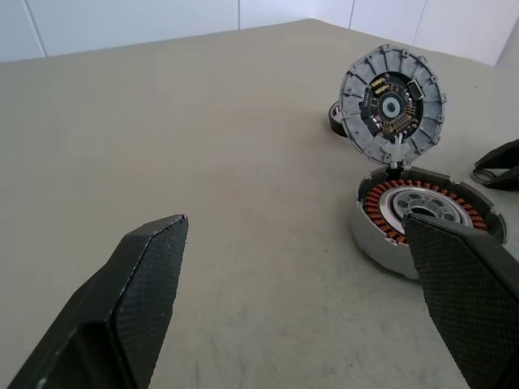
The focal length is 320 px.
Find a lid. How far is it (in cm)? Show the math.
Location: (392, 99)
Endpoints: (361, 58), (422, 153)
Apparent span = √((422 - 361)² + (153 - 58)²) = 113 px
Physical span ≈ 8.6 cm
Distance from the camera = focal length · physical span / apparent span = 320 · 8.6 / 113 = 24.4 cm
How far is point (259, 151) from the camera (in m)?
0.309
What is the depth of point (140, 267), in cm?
7.0
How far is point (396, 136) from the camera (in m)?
0.246
